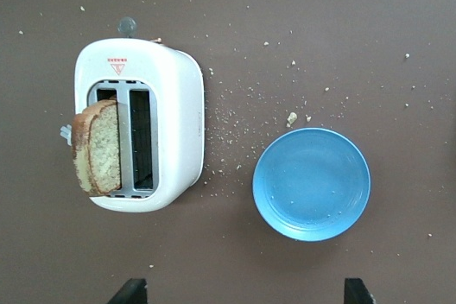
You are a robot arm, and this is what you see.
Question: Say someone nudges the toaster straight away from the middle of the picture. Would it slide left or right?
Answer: Left

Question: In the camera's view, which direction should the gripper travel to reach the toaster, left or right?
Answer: Left

